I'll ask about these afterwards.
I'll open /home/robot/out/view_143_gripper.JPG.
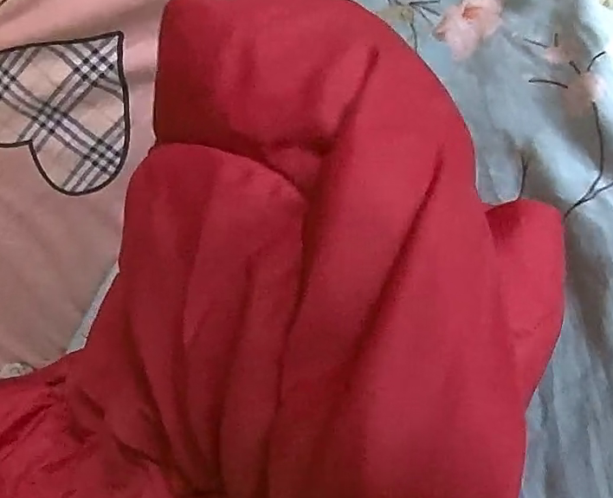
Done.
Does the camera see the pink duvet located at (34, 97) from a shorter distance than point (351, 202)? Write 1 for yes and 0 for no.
0
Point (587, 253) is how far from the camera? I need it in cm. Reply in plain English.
About 19.5 cm from the camera.
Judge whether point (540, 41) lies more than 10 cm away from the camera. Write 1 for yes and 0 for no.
1
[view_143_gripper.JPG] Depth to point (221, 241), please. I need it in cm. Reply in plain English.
Roughly 11.6 cm from the viewpoint.
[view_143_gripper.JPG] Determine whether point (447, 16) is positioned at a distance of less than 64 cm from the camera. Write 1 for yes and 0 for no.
1
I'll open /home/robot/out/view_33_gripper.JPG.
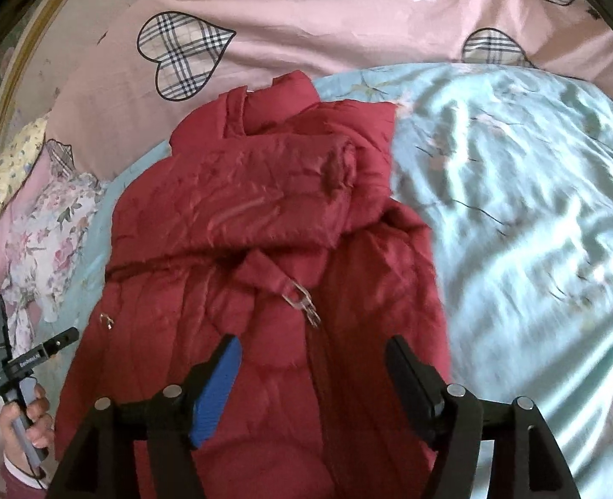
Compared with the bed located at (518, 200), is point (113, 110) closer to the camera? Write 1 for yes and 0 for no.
0
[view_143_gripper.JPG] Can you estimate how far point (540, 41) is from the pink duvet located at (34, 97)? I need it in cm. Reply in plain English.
Somewhere around 45.9 cm.
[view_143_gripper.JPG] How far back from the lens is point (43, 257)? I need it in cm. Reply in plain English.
Approximately 63.1 cm.
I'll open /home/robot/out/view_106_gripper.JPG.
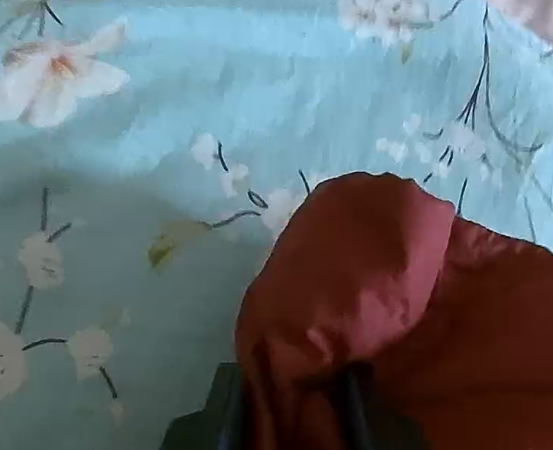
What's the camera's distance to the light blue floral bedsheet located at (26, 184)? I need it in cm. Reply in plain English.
Looks like 17.8 cm.
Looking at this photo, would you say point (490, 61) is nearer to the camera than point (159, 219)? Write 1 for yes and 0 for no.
0
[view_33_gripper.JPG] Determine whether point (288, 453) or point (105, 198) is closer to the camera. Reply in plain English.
Point (288, 453) is nearer the lens.
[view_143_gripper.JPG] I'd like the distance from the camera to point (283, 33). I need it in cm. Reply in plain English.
I'd estimate 13.0 cm.
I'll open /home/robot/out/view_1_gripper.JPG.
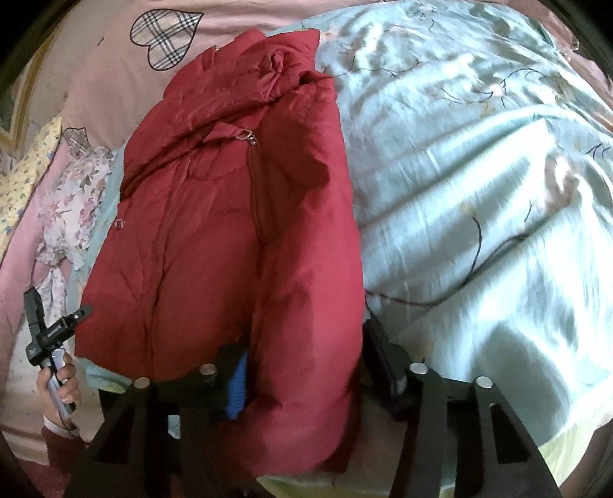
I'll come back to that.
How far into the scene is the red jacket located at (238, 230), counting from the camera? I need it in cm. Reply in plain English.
It's roughly 15.6 cm from the lens.
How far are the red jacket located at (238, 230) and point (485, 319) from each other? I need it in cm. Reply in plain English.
Close to 15.6 cm.
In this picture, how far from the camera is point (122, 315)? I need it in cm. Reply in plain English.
Somewhere near 23.5 cm.
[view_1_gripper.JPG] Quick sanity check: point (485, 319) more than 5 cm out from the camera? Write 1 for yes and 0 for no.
1
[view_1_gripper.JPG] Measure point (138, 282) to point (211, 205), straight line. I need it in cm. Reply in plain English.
About 16.6 cm apart.
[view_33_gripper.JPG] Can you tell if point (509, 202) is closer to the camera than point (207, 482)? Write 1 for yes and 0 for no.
0
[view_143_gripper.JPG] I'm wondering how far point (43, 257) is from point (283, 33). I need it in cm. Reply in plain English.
Somewhere around 60.1 cm.
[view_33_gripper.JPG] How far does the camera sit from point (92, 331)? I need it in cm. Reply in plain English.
28.8 cm or so.
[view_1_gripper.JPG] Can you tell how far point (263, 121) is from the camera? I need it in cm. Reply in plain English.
Somewhere near 22.0 cm.
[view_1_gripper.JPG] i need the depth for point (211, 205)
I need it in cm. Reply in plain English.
It's 19.6 cm away.
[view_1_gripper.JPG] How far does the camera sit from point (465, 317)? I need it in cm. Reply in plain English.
It's about 8.7 cm away.
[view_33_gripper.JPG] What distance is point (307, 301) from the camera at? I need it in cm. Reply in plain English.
About 20.2 cm.
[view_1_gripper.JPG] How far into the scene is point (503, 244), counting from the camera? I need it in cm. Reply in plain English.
Roughly 9.4 cm from the viewpoint.
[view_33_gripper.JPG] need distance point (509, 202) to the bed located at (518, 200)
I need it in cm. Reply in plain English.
approx 1.2 cm
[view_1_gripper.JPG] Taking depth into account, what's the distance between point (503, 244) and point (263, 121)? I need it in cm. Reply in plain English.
I get 24.5 cm.
